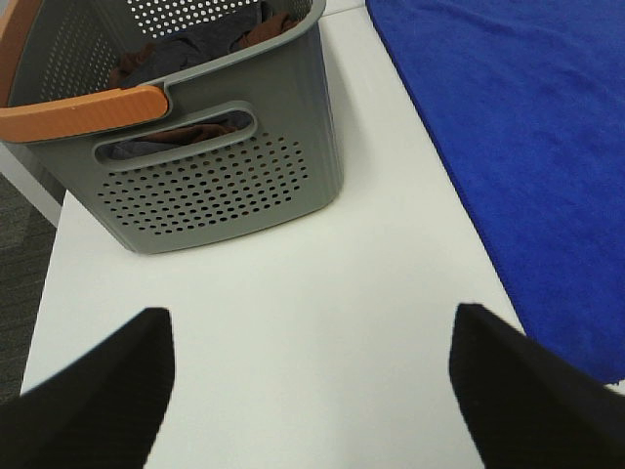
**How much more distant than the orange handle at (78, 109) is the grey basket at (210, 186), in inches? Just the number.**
3.4

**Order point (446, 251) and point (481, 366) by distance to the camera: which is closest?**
point (481, 366)

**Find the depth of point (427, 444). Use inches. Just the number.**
12.8

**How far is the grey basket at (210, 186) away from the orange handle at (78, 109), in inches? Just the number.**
4.7

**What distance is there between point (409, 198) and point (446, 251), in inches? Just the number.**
2.7

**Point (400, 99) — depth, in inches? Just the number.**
21.6

